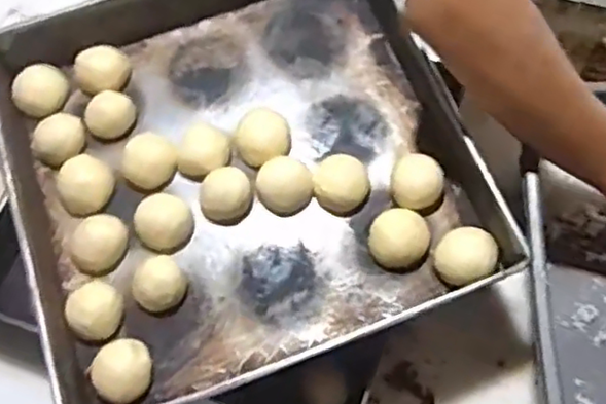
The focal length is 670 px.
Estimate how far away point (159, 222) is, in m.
0.632
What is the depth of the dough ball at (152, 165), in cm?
67.9
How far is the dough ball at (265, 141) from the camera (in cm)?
68.5
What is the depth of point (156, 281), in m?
0.614
